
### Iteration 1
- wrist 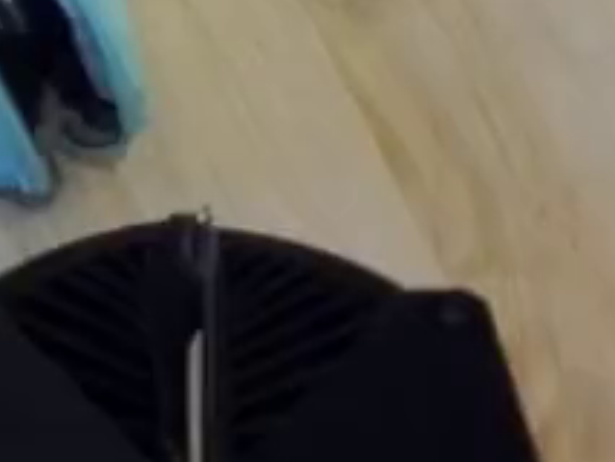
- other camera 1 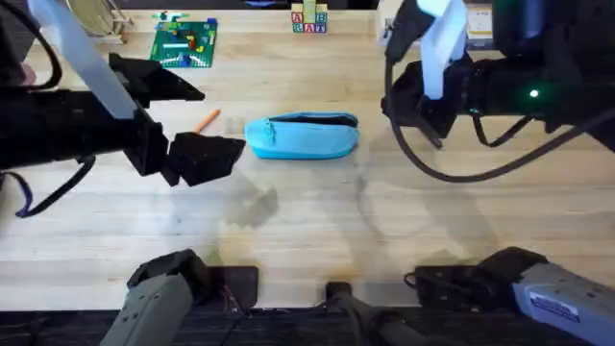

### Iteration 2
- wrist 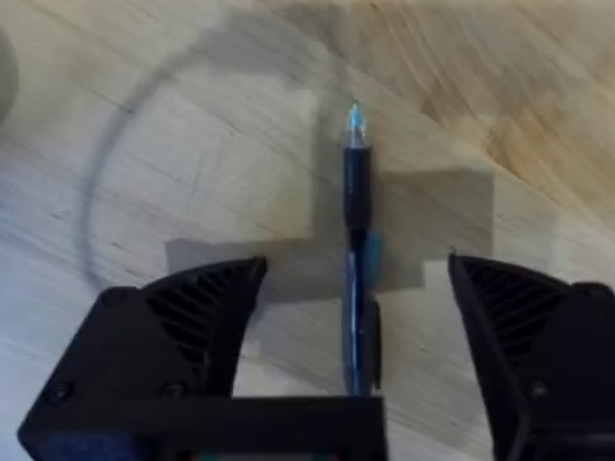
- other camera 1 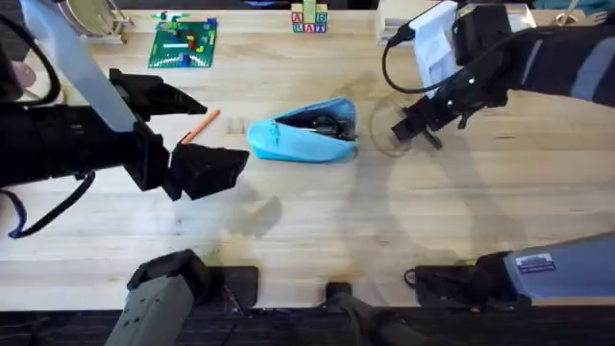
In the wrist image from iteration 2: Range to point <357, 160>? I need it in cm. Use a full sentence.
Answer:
The estimated depth of point <357, 160> from the camera is 18.6cm.
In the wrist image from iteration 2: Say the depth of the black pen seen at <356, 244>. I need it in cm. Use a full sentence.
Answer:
The estimated depth of the black pen seen at <356, 244> from the camera is 20.2cm.
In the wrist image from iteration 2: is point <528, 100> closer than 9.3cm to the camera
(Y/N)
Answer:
N
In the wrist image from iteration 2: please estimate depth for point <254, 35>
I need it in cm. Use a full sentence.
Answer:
The estimated depth of point <254, 35> from the camera is 17.8cm.
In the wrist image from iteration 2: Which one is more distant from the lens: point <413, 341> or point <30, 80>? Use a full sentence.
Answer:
From the camera's viewpoint, the farther of point <413, 341> and point <30, 80> is point <413, 341>.
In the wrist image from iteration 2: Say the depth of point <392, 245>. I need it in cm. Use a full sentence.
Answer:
The picture puts point <392, 245> at a depth of 20.9cm.
